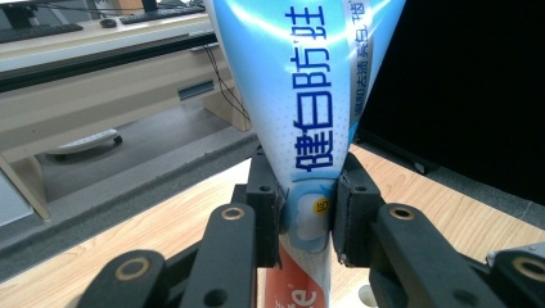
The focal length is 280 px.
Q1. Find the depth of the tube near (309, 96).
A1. I'd estimate 3.0 in.

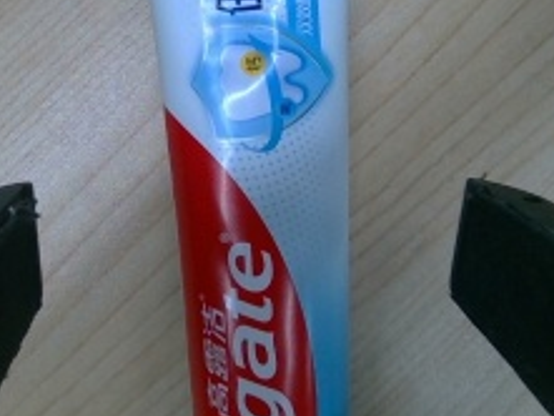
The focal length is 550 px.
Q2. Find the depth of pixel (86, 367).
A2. I'd estimate 6.0 in.

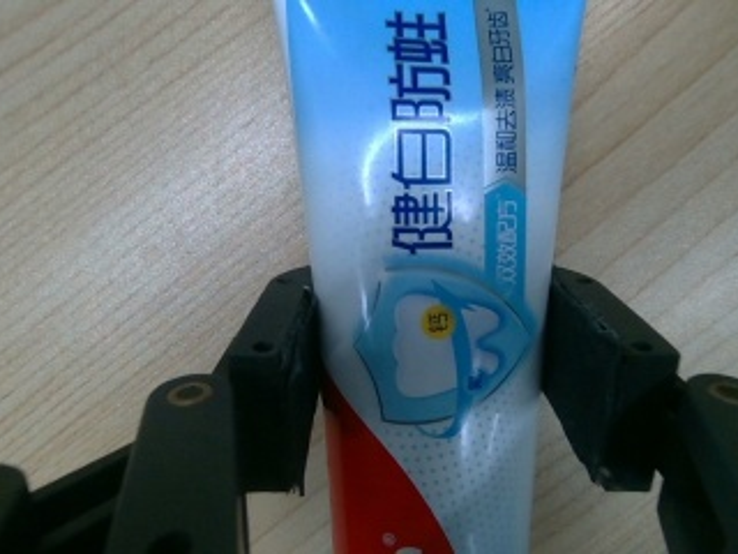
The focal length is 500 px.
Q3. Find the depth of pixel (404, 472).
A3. I'd estimate 2.9 in.

